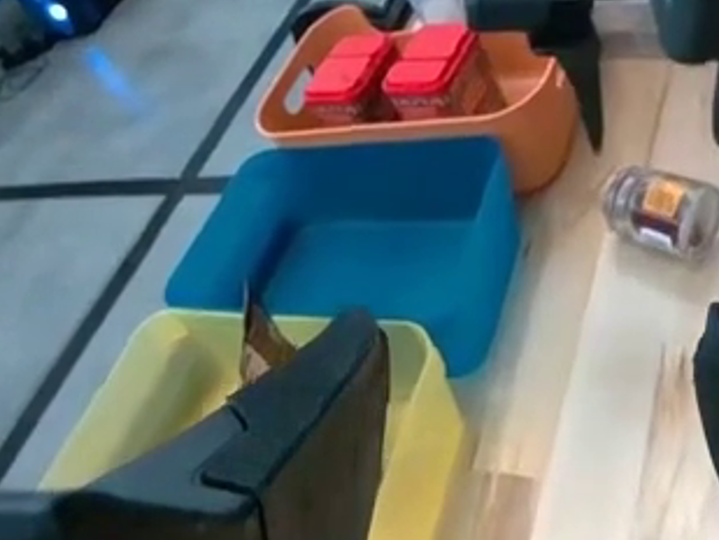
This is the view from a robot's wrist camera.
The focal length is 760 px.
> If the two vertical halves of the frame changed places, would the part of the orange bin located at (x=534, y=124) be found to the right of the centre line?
no
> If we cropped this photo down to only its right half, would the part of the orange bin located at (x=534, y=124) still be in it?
yes
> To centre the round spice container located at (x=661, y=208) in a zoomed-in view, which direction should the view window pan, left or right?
right
